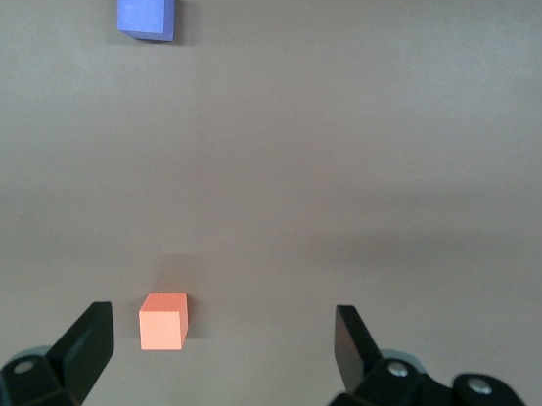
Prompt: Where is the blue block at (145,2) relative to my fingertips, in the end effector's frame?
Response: Left by 12.3 cm, then up by 24.1 cm, then forward by 34.7 cm

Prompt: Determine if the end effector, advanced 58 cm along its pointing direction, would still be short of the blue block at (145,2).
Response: No

